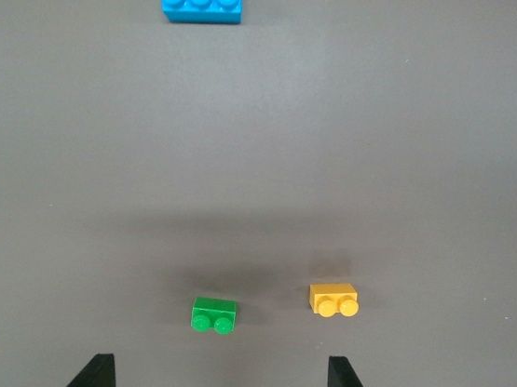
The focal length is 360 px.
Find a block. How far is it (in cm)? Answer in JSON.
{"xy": [329, 298], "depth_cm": 51.9}
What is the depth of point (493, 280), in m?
0.56
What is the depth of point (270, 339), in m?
0.58
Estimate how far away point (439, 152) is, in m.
0.51
